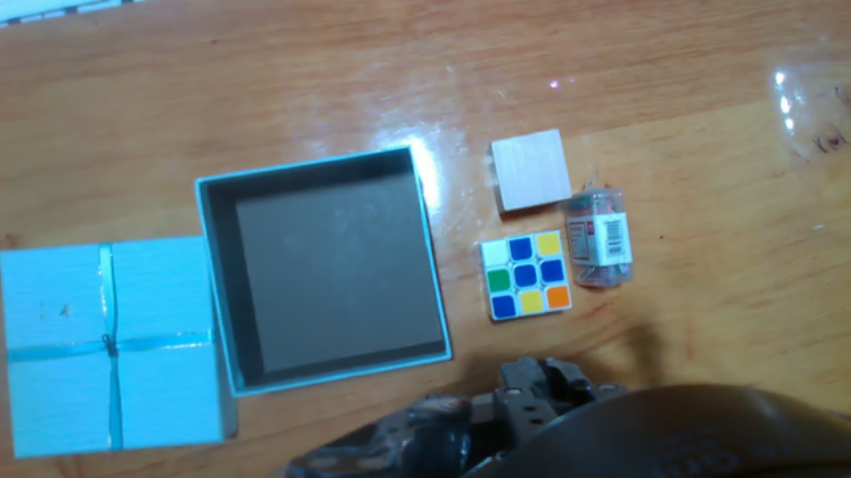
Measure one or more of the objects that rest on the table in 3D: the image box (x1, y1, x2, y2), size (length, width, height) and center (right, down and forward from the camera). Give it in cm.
1. open blue box: [197, 147, 452, 396], [15.1, 15.0, 6.0], [-6.7, 2.2, 43.9] cm

